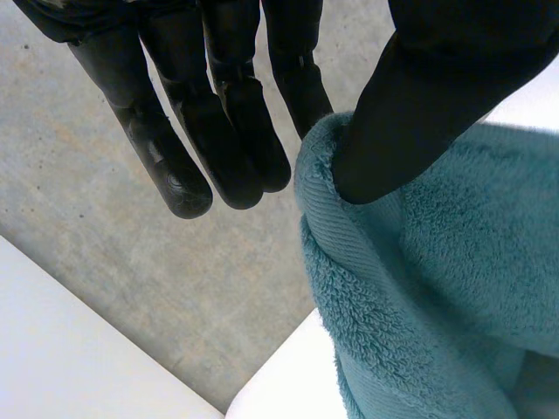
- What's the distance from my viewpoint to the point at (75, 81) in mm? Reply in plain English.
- The point at (75, 81) sits 625 mm from the camera.
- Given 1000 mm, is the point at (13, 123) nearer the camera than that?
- yes
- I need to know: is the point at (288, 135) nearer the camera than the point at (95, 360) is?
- no
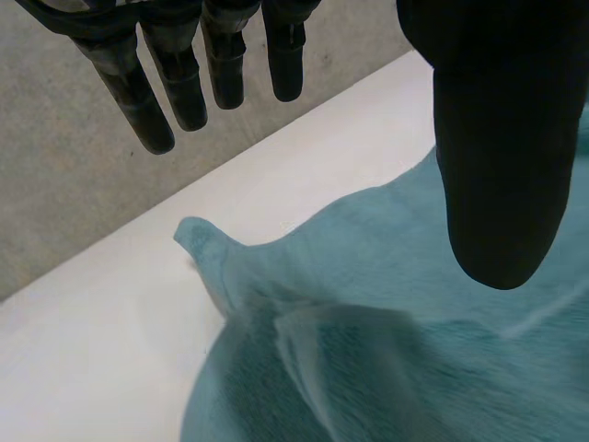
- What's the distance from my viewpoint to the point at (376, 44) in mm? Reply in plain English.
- The point at (376, 44) sits 771 mm from the camera.
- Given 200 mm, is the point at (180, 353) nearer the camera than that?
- no
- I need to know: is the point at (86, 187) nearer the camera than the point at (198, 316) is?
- no
